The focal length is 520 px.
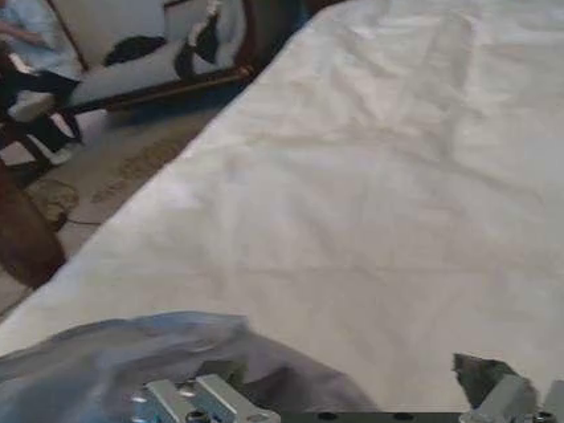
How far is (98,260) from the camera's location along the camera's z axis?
0.663 metres

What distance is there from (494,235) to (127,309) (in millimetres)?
381

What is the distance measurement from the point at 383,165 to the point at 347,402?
1.112 feet

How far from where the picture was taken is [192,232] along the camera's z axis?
65.5cm

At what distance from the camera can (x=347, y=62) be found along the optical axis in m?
1.070

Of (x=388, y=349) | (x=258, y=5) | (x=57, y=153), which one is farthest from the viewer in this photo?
(x=57, y=153)

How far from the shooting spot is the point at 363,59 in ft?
3.496

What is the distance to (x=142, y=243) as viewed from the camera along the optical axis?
66.6 cm

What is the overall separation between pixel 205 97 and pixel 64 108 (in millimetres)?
964

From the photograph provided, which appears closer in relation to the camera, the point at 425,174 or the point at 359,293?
the point at 359,293

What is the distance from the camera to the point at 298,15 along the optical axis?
354.9 cm

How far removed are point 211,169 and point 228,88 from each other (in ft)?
10.415

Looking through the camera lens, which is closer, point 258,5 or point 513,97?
point 513,97

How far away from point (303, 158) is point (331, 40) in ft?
2.235

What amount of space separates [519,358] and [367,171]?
319 millimetres

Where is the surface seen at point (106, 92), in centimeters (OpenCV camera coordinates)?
(-115.4, -78.5, 360.9)

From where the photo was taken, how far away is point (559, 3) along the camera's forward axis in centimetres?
96.8

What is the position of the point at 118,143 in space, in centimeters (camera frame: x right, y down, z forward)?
(-108.2, -44.5, 360.3)

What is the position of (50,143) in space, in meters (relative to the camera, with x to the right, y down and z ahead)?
(-1.542, -0.447, 3.658)

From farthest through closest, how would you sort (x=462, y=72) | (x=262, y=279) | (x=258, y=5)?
1. (x=258, y=5)
2. (x=462, y=72)
3. (x=262, y=279)

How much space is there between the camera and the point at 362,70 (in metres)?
0.992

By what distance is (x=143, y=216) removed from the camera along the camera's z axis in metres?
0.732

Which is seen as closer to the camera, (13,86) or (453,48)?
(453,48)
